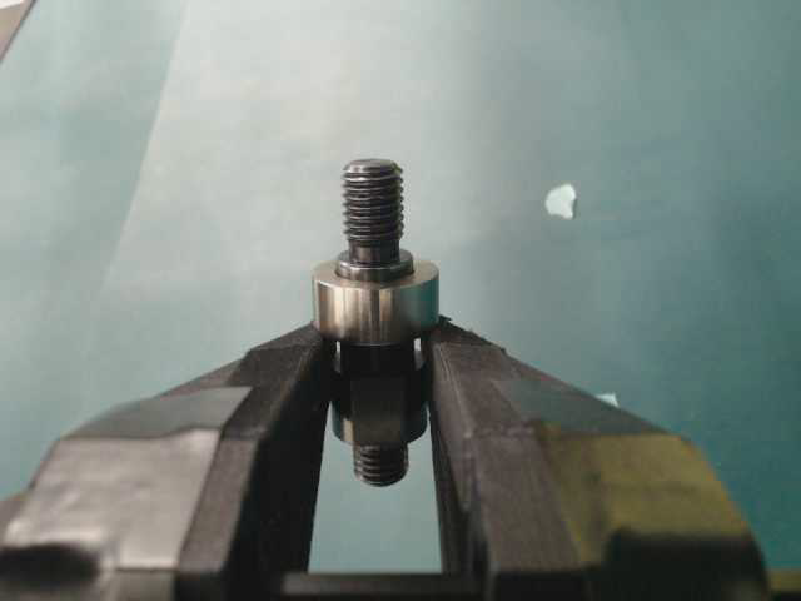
the shaft at (373, 213) grasp width	0.4 inches
the shaft at (373, 213) distance from viewpoint	5.7 inches
3D dist the shaft at (373, 213) to the silvery washer at (376, 298)	0.6 inches
